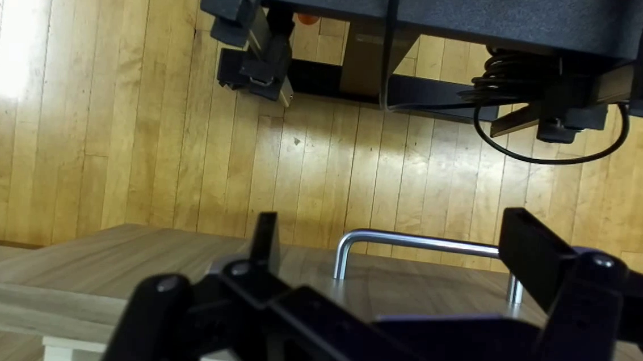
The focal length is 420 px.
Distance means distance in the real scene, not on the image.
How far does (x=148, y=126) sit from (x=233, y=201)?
0.263m

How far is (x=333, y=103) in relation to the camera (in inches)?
38.02

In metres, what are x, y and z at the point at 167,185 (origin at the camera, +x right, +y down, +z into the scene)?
(-0.360, 0.012, 0.965)

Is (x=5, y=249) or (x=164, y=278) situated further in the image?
(x=5, y=249)

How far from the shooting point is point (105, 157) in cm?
96.1

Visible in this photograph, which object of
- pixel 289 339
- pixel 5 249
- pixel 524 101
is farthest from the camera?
pixel 5 249

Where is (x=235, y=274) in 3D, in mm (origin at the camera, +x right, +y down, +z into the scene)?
(-23, 26, 113)

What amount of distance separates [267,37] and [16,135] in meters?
0.985

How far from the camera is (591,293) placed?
0.320ft

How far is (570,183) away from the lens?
0.973 metres

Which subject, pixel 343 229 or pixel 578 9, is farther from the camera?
pixel 343 229

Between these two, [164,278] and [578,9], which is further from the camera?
[578,9]

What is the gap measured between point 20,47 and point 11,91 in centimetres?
10.3

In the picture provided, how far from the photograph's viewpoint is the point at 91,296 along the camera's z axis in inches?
6.68

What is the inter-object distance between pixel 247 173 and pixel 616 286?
35.26 inches

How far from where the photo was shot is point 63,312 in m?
0.170

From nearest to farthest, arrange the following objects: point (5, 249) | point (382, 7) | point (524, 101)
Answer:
point (382, 7) → point (524, 101) → point (5, 249)

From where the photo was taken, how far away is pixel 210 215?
0.969m

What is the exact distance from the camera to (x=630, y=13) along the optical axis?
215mm

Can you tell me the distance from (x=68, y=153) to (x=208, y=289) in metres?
1.019

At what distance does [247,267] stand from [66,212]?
1.027 meters

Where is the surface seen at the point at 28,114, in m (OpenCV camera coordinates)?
(-0.685, -0.155, 0.959)

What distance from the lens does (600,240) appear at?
0.976 m
